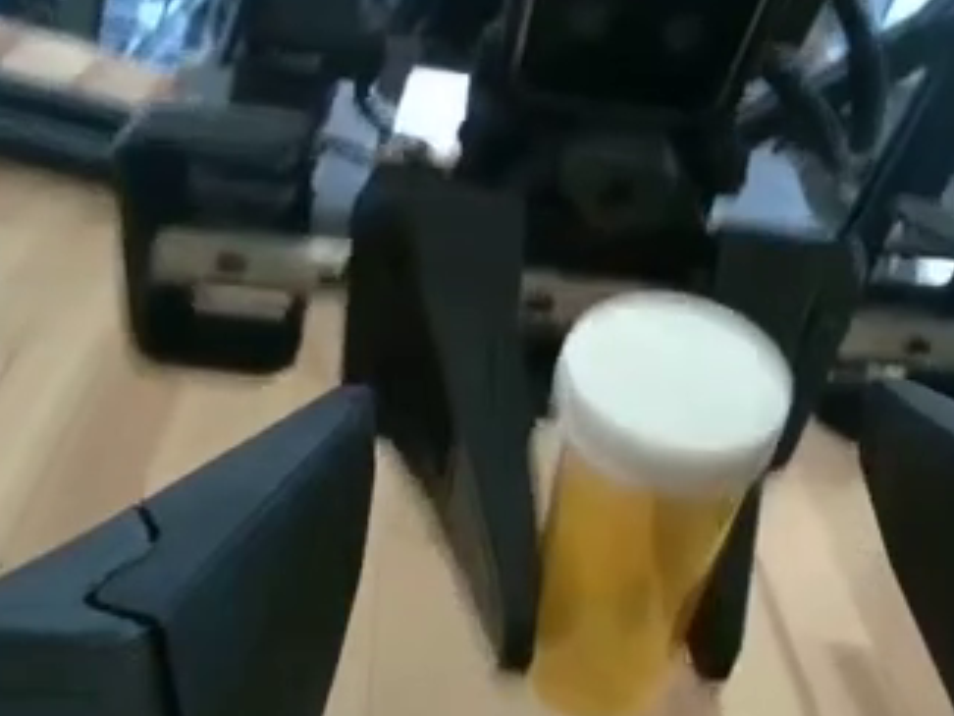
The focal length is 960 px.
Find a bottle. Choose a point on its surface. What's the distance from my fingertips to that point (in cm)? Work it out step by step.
Where the fingertips would meet: at (619, 426), depth ≈ 11.0 cm
Bottle: at (646, 493), depth ≈ 10.1 cm
Ahead = object depth - fingertip depth = 10.1 - 11.0 = -0.9 cm
Right of the fingertips ≈ 0.2 cm
Down from the fingertips ≈ 0.6 cm
Straight-line distance = sqrt(ahead^2 + right^2 + down^2) = sqrt((-0.9)^2 + 0.2^2 + 0.6^2) = 1.1 cm
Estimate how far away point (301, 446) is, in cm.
8.6
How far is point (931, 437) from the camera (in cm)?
9.0
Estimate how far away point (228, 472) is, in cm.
8.0
